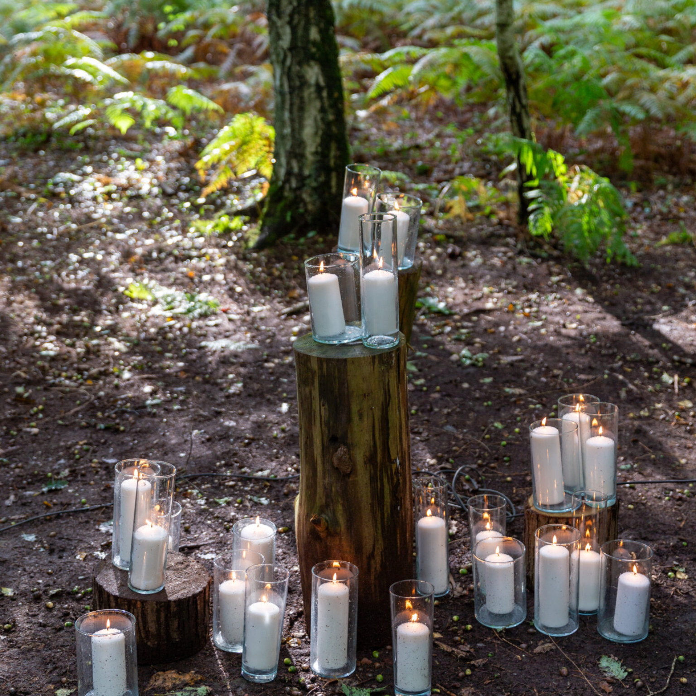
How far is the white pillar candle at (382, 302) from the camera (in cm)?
253.5
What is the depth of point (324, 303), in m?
2.568
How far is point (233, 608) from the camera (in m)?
2.590
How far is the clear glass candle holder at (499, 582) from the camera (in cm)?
276.4
